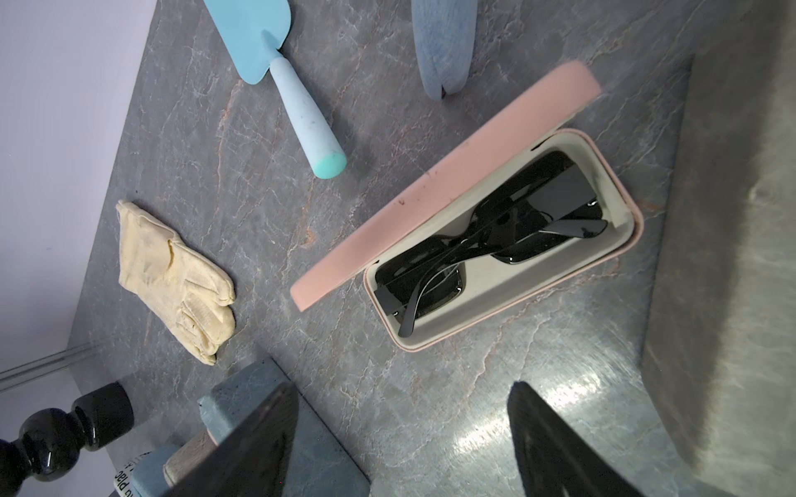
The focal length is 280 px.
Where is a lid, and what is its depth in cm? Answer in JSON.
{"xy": [548, 104], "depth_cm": 8.9}
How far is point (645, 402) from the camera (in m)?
0.16
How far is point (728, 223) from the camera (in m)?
0.10
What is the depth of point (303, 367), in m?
0.28
